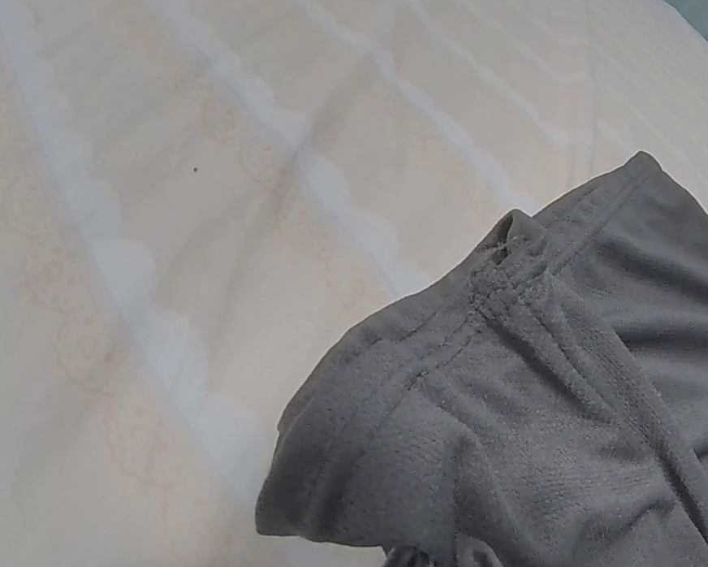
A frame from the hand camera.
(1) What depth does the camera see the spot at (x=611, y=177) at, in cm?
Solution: Along the camera's viewing axis, the spot at (x=611, y=177) is 20.0 cm out.
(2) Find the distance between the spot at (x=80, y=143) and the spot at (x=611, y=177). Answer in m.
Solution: Taking depth into account, the spot at (x=80, y=143) and the spot at (x=611, y=177) are 0.244 m apart.
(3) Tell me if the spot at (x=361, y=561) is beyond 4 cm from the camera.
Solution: yes
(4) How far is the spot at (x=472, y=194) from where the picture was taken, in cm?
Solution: The distance from the camera to the spot at (x=472, y=194) is 17.8 cm.
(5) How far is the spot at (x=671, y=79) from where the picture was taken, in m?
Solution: The z-distance from the camera to the spot at (x=671, y=79) is 0.401 m.
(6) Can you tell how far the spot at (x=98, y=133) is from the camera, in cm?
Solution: The z-distance from the camera to the spot at (x=98, y=133) is 14.6 cm.
